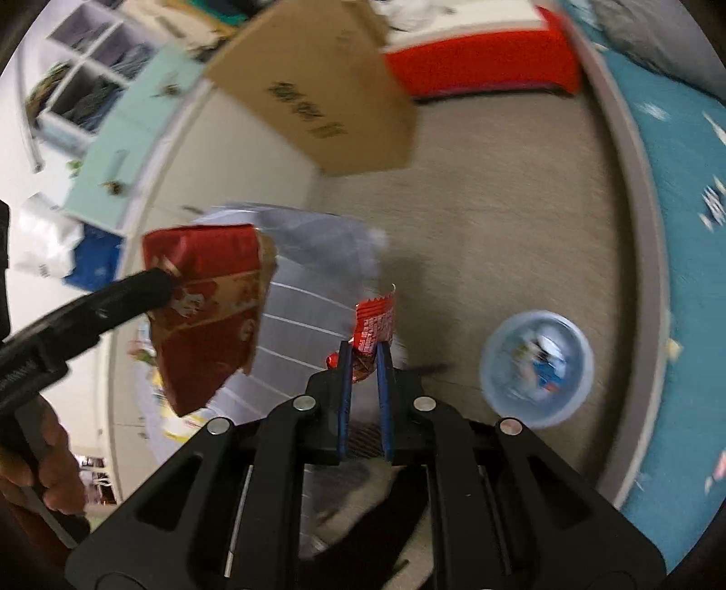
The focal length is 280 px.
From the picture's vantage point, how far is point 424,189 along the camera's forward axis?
3.449 feet

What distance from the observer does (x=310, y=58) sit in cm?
63.6

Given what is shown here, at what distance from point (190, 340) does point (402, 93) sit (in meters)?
1.258

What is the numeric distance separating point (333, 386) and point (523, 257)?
88.0 cm

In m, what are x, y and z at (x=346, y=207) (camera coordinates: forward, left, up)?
(1.247, 0.084, 0.334)

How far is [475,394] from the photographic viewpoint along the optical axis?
0.759 metres

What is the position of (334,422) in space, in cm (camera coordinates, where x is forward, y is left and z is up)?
(7.3, 0.9, -4.1)

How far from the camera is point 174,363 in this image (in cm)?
12.2

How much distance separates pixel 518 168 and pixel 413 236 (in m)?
0.491

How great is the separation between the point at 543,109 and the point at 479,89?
0.297 m

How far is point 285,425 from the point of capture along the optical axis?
0.221 ft

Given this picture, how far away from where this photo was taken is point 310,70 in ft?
2.242

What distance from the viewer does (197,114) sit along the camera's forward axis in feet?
2.430

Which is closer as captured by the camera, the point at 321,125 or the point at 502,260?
the point at 502,260

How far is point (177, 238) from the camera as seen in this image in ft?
0.377

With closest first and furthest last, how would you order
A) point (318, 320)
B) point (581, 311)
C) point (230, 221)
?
point (318, 320) < point (230, 221) < point (581, 311)

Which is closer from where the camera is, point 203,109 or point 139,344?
point 139,344

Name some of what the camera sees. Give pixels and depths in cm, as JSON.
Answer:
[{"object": "pale blue trash bin", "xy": [538, 370], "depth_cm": 65.6}, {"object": "small red snack wrapper", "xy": [375, 325], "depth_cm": 12.4}]
